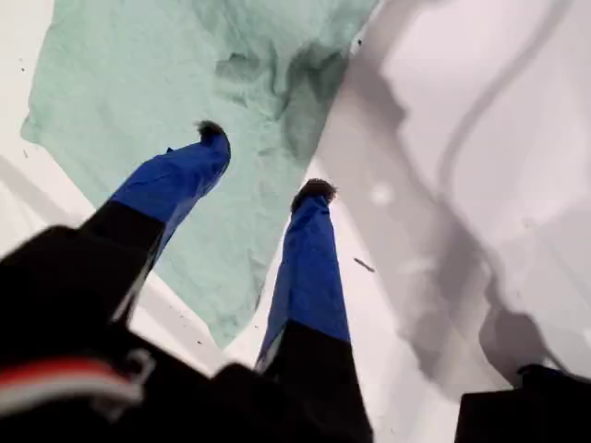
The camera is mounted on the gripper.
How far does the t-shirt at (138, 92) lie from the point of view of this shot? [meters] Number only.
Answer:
0.325
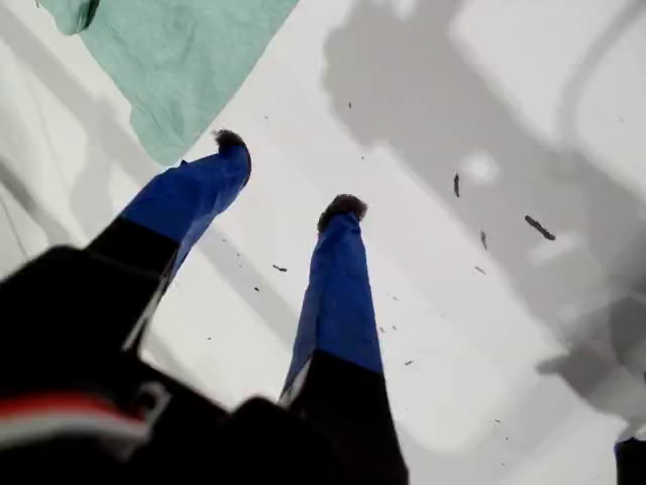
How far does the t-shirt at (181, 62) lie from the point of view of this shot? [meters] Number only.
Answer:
0.272
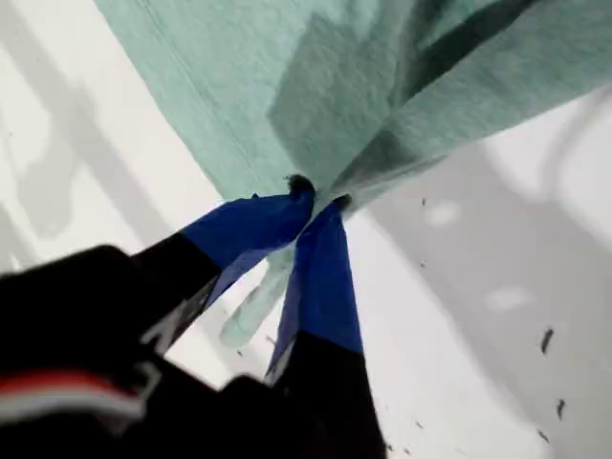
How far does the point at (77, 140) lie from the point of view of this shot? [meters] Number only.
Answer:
0.258
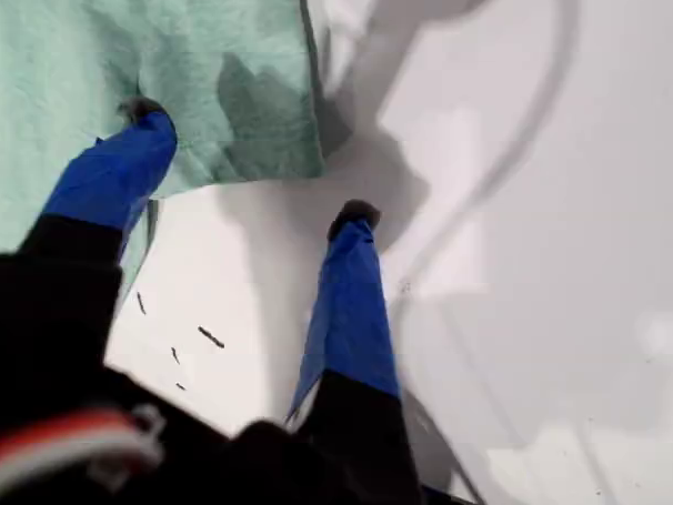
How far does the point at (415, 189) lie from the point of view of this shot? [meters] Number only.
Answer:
0.197
